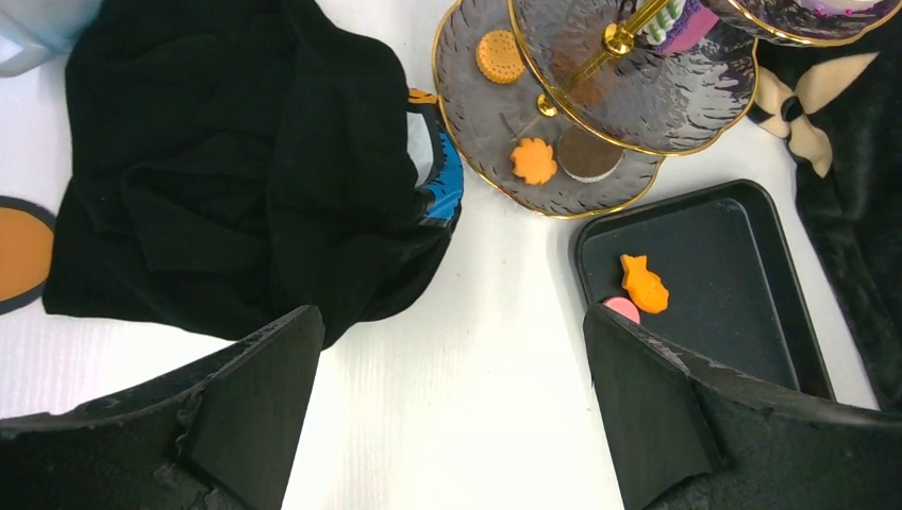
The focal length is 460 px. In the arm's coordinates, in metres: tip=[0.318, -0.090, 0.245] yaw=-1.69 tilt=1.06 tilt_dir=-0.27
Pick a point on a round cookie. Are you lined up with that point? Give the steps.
Round cookie: at (499, 61)
Where the gripper would land, going straight down: (381, 324)
Gap right in the picture ≈ 0.098 m
Gap up in the picture ≈ 0.234 m
Picture right, in the arm's axes = (cos(yaw), sin(yaw)) = (cos(-1.69), sin(-1.69)) = (-0.119, -0.993)
Picture up, in the arm's axes = (-sin(yaw), cos(yaw)) = (0.993, -0.119)
Move = gap right × picture right + gap up × picture up = 0.098 × (-0.119, -0.993) + 0.234 × (0.993, -0.119) = (0.221, -0.125) m
Goal = tip + move = (0.318, -0.090) + (0.221, -0.125) = (0.539, -0.215) m
Length of the move = √(0.221² + (-0.125)²) = 0.254 m
Lined up (within 0.02 m)? 0.254 ≥ 0.02, so no
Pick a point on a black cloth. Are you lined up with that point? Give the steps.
Black cloth: at (243, 207)
Where the gripper would land, going straight down: (381, 324)
Gap right in the picture ≈ -0.099 m
Gap up in the picture ≈ 0.077 m
Picture right, in the arm's axes = (cos(yaw), sin(yaw)) = (cos(-1.69), sin(-1.69)) = (-0.119, -0.993)
Picture up, in the arm's axes = (-sin(yaw), cos(yaw)) = (0.993, -0.119)
Move = gap right × picture right + gap up × picture up = -0.099 × (-0.119, -0.993) + 0.077 × (0.993, -0.119) = (0.088, 0.089) m
Goal = tip + move = (0.318, -0.090) + (0.088, 0.089) = (0.406, -0.001) m
Length of the move = √(0.088² + 0.089²) = 0.125 m
Lined up (within 0.02 m)? 0.125 ≥ 0.02, so no
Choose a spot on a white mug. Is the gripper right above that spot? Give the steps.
White mug: at (42, 23)
Where the gripper would land, going straight down: (381, 324)
Gap right in the picture ≈ -0.227 m
Gap up in the picture ≈ 0.192 m
Picture right, in the arm's axes = (cos(yaw), sin(yaw)) = (cos(-1.69), sin(-1.69)) = (-0.119, -0.993)
Picture up, in the arm's axes = (-sin(yaw), cos(yaw)) = (0.993, -0.119)
Move = gap right × picture right + gap up × picture up = -0.227 × (-0.119, -0.993) + 0.192 × (0.993, -0.119) = (0.218, 0.203) m
Goal = tip + move = (0.318, -0.090) + (0.218, 0.203) = (0.536, 0.113) m
Length of the move = √(0.218² + 0.203²) = 0.298 m
Lined up (within 0.02 m)? 0.298 ≥ 0.02, so no
